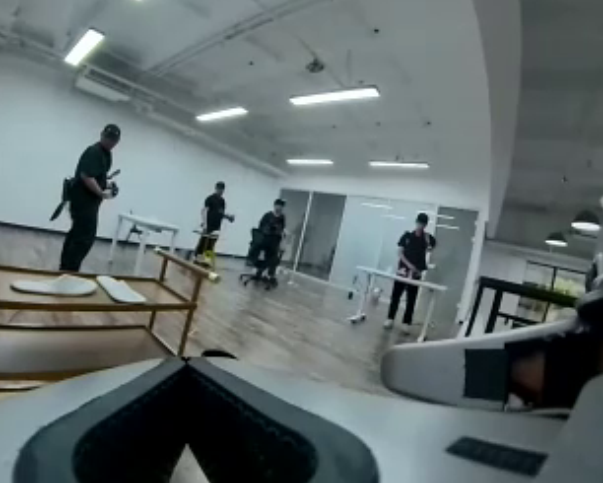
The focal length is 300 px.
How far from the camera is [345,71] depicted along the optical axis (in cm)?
433.6

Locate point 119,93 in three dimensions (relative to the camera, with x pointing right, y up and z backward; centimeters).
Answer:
(-297.0, 260.7, -409.1)

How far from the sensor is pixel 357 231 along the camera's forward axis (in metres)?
7.152

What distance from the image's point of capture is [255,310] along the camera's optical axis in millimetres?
3675

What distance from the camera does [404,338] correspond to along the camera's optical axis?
4301mm

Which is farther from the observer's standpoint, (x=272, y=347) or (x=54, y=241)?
(x=54, y=241)

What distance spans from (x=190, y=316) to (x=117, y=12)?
397.5cm

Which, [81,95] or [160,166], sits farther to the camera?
[160,166]

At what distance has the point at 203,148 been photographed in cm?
639.6

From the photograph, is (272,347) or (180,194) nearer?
(272,347)

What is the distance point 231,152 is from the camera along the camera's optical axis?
22.254 ft

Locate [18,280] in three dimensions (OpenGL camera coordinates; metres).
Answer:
(-0.772, -0.137, -0.587)

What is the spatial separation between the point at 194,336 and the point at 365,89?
3.244 metres

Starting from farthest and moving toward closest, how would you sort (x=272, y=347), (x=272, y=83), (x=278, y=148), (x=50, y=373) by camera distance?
(x=278, y=148)
(x=272, y=83)
(x=272, y=347)
(x=50, y=373)

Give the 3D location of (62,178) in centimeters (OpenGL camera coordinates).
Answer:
(-400.5, 107.3, -390.2)

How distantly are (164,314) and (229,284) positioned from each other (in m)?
2.120

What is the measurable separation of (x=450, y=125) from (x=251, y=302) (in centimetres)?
481.4

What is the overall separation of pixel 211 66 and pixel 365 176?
427.4 centimetres

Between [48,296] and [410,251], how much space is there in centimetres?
446.4

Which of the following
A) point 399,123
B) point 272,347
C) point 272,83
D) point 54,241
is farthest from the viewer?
point 399,123

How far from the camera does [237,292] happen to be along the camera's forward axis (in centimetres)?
428.7

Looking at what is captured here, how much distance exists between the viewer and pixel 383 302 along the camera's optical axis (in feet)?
21.537

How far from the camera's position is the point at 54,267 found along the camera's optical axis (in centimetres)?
255.5
